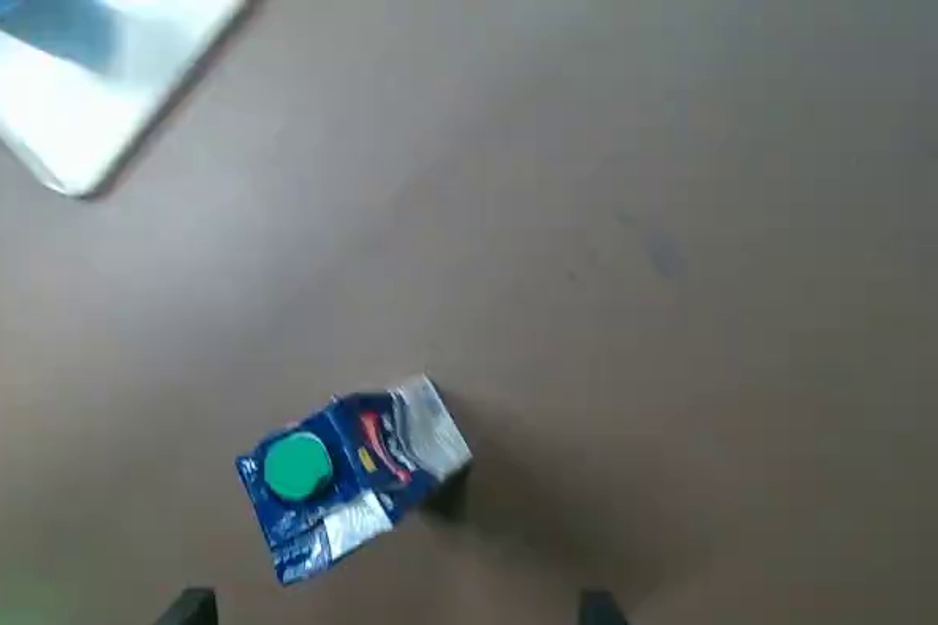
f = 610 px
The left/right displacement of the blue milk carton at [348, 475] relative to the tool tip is 3.6 centimetres to the left.
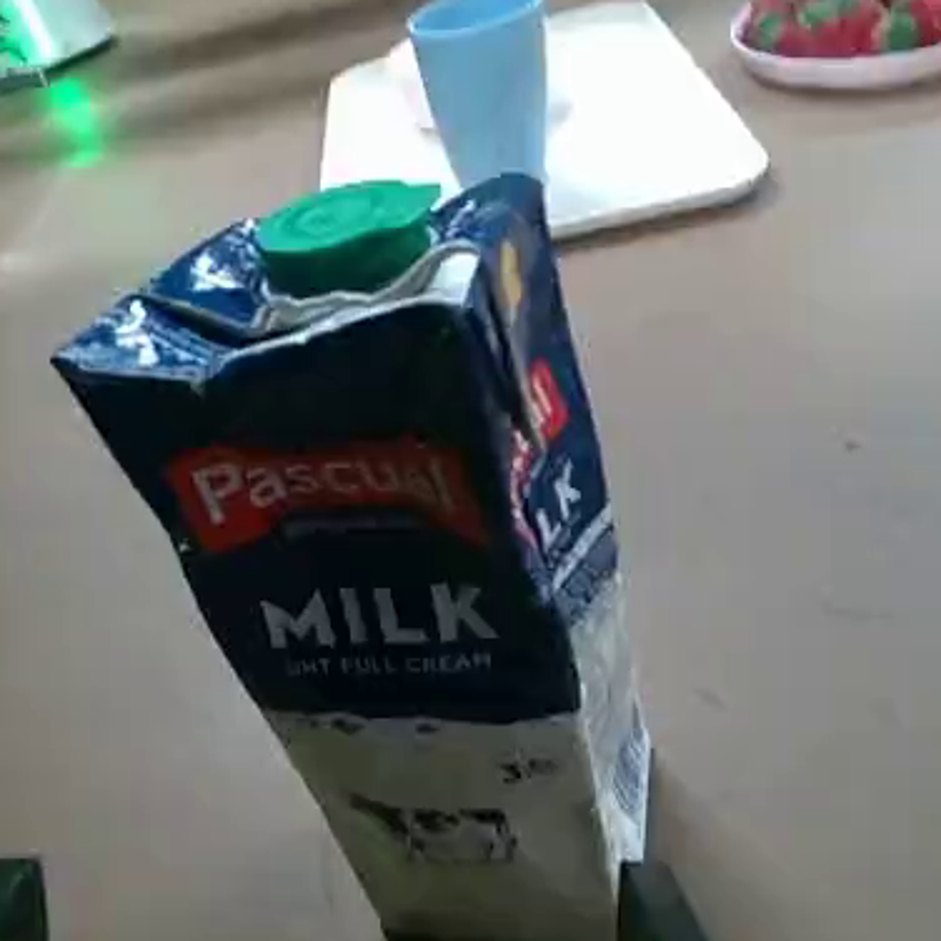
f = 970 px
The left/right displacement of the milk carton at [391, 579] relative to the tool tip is 0.8 centimetres to the right.
